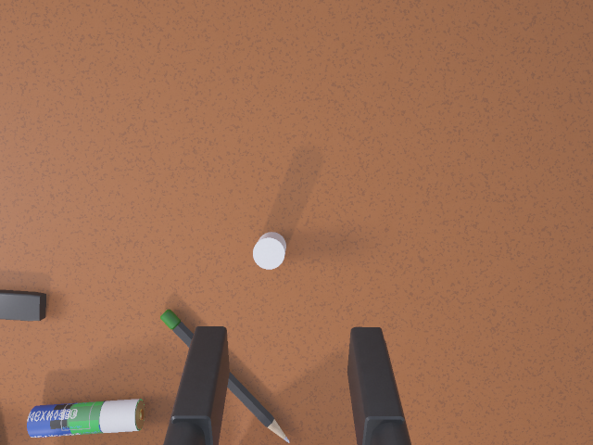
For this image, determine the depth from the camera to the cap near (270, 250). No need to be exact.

27 cm

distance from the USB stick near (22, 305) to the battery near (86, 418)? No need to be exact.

8 cm

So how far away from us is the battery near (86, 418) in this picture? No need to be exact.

29 cm

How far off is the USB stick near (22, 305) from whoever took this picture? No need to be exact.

29 cm

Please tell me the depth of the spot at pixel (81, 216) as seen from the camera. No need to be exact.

30 cm

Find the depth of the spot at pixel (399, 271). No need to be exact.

30 cm

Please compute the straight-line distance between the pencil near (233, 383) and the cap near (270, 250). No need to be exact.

9 cm

